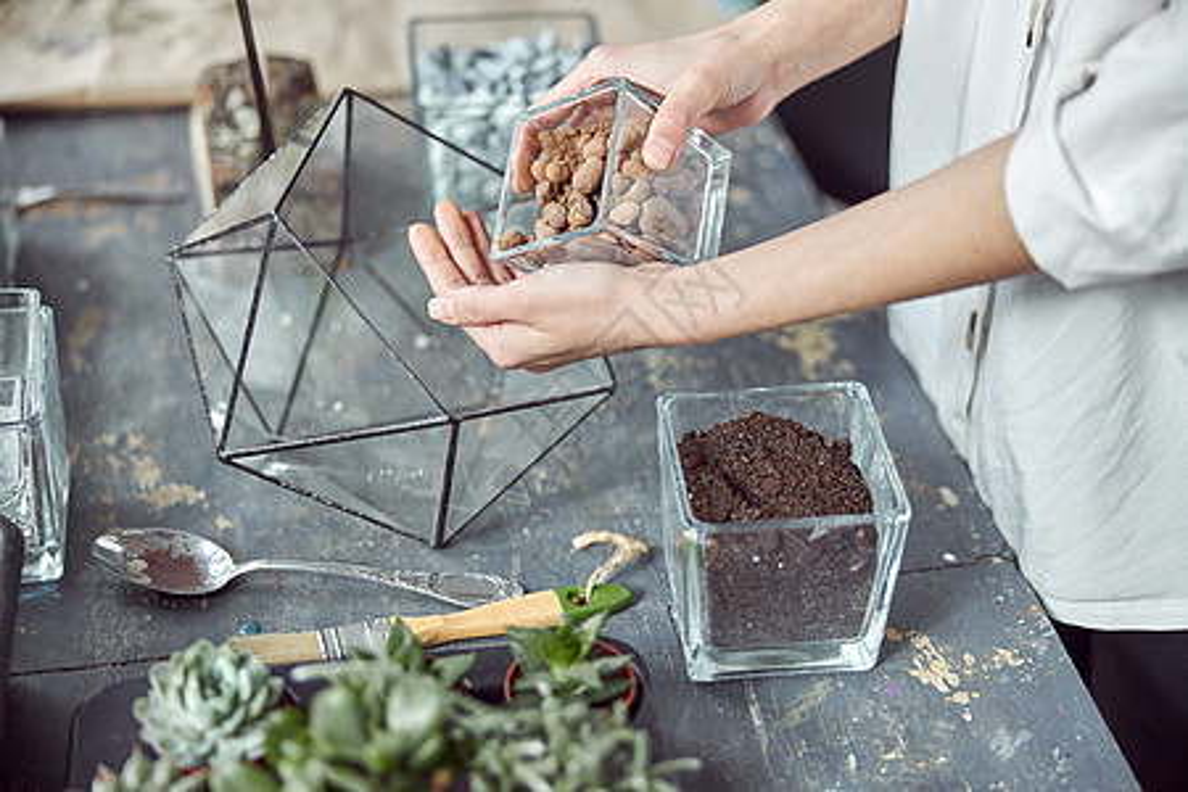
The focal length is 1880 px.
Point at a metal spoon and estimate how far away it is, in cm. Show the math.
Pixel: (217, 566)
Endpoints: (91, 550), (518, 592)
Span in pixels = √((518 - 91)² + (592 - 550)²) = 429 px
Physical span ≈ 20.5 cm
Distance = focal length · physical span / span in pixels = 1880 · 20.5 / 429 = 89.8 cm
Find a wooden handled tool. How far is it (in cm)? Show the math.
Pixel: (434, 627)
Endpoints: (233, 648), (629, 595)
Span in pixels = √((629 - 233)² + (648 - 595)²) = 400 px
Physical span ≈ 18.3 cm
Distance = focal length · physical span / span in pixels = 1880 · 18.3 / 400 = 86.0 cm
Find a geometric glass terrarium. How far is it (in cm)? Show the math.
Pixel: (360, 339)
Endpoints: (260, 170), (465, 524)
Span in pixels = √((465 - 260)² + (524 - 170)²) = 409 px
Physical span ≈ 22.3 cm
Distance = focal length · physical span / span in pixels = 1880 · 22.3 / 409 = 102.5 cm
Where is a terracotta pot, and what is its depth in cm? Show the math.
Pixel: (595, 653)
Endpoints: (505, 674), (637, 679)
Span in pixels = √((637 - 505)² + (679 - 674)²) = 132 px
Physical span ≈ 5.5 cm
Distance = focal length · physical span / span in pixels = 1880 · 5.5 / 132 = 78.3 cm
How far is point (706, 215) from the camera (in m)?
0.933
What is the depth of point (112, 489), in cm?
95.8
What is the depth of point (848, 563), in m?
0.822
